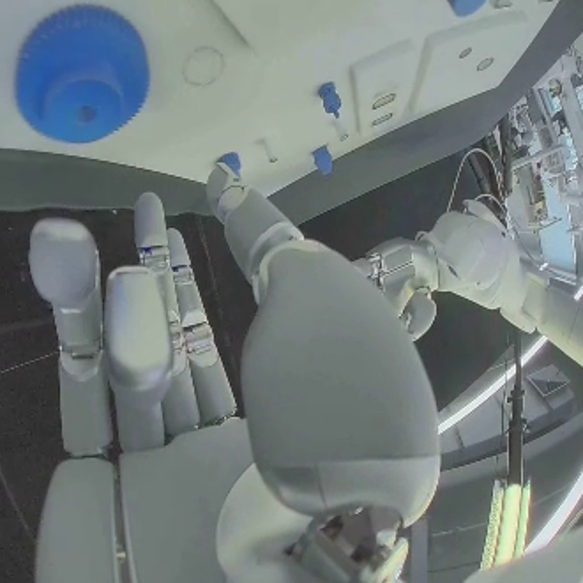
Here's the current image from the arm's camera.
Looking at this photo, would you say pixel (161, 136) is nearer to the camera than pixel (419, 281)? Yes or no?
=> yes
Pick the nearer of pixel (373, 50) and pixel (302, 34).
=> pixel (302, 34)
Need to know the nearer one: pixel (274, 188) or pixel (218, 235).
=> pixel (274, 188)
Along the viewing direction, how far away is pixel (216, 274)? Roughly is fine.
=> approx. 93 centimeters
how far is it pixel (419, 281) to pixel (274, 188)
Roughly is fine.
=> approx. 24 centimeters
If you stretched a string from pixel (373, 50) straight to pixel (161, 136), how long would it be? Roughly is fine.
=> approx. 16 centimeters
